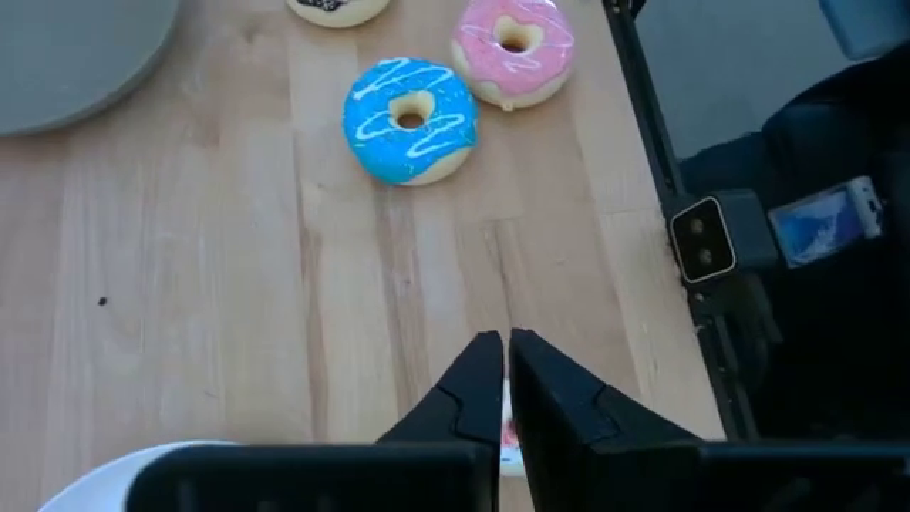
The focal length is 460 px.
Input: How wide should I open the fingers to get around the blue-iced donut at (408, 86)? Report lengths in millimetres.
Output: It measures about 79 millimetres.
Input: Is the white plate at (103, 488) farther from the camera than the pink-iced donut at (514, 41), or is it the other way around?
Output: That would be the pink-iced donut.
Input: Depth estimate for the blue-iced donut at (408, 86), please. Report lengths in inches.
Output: Roughly 11.1 inches.
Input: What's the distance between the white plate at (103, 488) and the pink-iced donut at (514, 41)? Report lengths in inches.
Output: Approximately 13.7 inches.
